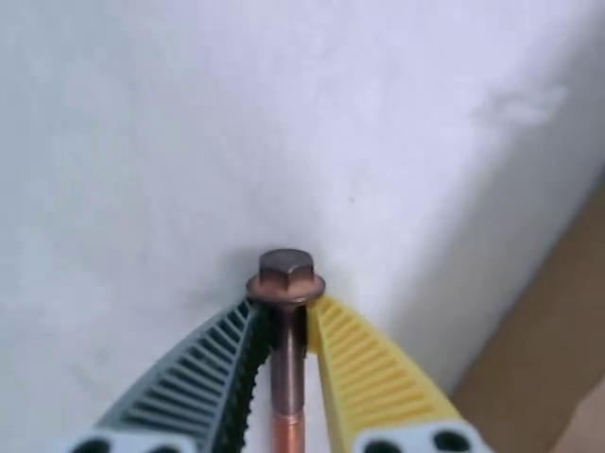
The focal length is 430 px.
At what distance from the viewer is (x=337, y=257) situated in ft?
0.46

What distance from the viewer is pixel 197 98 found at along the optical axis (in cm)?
13.0

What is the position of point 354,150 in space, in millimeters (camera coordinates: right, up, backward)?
(16, 24, -133)

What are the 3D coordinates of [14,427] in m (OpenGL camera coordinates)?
(-0.105, -0.074, -0.156)

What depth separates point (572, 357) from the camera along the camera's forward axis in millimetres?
112

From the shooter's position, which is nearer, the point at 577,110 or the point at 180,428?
the point at 180,428

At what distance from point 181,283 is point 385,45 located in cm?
9.9

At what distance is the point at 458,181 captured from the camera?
5.28 inches

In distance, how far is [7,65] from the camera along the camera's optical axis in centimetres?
12.9

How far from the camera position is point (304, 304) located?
119mm

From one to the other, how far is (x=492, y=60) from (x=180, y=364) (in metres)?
0.12

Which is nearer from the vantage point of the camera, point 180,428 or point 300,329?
point 180,428

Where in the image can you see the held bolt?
(285, 276)

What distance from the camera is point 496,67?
12.7 centimetres

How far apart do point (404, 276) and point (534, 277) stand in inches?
1.67

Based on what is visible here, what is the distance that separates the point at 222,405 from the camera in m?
0.09

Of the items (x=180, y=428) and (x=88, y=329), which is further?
(x=88, y=329)

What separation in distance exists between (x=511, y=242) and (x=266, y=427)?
106 millimetres
